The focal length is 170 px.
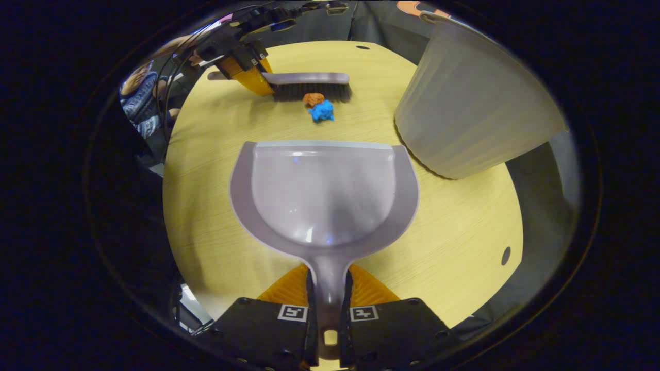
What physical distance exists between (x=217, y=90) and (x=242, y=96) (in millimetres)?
132

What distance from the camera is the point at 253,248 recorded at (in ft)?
0.616

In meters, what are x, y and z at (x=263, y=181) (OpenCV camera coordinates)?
(-0.082, -0.011, 0.186)

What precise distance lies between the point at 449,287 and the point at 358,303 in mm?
262

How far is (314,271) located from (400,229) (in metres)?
0.094

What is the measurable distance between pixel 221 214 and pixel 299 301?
0.189 meters

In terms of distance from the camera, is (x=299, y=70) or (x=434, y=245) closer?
(x=434, y=245)

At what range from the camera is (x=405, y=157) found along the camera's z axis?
0.191 m

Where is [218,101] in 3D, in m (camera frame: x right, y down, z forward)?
(-0.266, -0.238, 0.268)

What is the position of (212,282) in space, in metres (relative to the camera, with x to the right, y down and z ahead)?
(-0.179, 0.159, 0.161)

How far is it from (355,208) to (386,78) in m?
0.384

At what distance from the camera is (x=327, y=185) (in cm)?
19.4

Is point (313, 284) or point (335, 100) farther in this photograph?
point (335, 100)

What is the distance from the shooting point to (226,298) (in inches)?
6.11

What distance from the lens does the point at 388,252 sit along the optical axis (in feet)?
0.665

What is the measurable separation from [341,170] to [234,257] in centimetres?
19.9

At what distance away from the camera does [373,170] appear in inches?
7.98

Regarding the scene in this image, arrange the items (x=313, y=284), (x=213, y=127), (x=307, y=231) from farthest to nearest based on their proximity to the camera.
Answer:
(x=213, y=127) → (x=307, y=231) → (x=313, y=284)

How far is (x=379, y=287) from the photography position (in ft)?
0.315

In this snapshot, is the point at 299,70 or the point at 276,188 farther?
the point at 299,70

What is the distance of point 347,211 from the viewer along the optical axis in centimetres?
18.5

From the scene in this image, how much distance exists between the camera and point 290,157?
0.199 m

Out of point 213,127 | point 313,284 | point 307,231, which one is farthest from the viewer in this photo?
point 213,127
